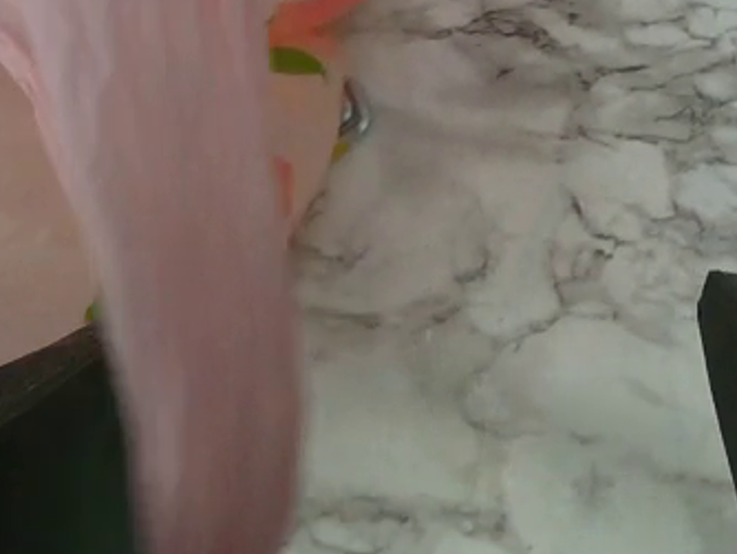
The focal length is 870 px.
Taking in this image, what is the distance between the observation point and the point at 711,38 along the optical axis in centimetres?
31.5

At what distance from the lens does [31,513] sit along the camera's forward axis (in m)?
0.101

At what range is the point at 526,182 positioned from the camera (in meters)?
0.345

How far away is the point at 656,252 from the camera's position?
0.324m

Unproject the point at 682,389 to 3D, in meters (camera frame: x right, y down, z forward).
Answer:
(0.119, 0.043, 0.321)

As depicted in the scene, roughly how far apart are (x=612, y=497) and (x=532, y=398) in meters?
0.048

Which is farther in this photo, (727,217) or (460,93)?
(460,93)

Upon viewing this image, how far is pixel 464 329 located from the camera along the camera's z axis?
13.98 inches

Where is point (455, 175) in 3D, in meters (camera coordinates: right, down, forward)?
(0.036, -0.042, 0.357)

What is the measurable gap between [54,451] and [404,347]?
0.265 metres

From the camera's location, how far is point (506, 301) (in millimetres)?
348

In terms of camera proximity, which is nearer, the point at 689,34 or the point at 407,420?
the point at 689,34

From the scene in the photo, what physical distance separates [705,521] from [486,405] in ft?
0.306

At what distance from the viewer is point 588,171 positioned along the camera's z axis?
0.334 m

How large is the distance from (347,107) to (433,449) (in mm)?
148

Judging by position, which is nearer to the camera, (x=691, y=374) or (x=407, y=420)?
(x=691, y=374)

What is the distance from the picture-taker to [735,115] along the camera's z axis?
1.023 ft

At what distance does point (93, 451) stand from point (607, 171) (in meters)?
0.259

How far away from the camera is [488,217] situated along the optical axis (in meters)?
0.351

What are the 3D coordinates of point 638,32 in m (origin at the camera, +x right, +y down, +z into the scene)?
(0.107, -0.097, 0.326)

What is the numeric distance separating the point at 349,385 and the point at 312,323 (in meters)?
0.031
